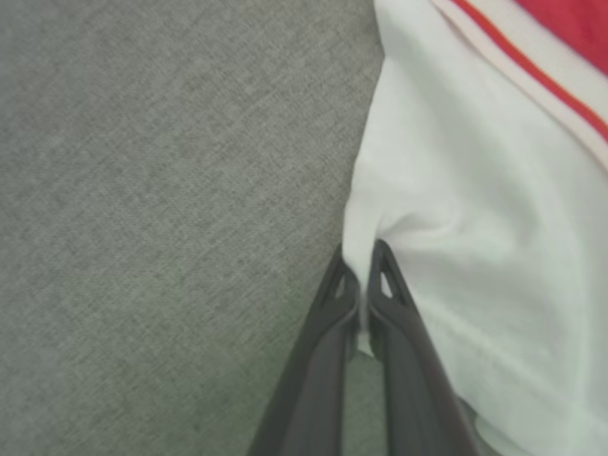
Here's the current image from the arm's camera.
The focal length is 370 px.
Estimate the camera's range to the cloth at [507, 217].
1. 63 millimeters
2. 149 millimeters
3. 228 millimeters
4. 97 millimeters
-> 4
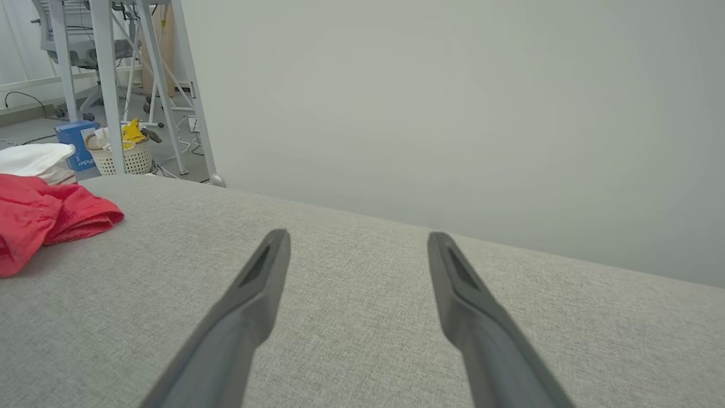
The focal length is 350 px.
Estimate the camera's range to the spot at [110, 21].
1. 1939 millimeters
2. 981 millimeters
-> 2
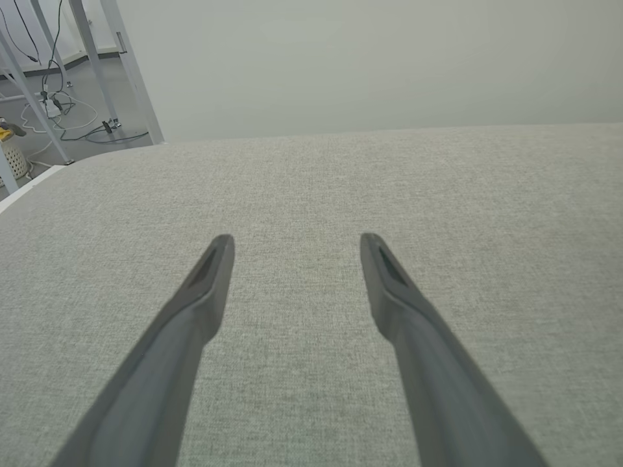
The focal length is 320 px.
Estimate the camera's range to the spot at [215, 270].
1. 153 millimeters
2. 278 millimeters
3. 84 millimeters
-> 3
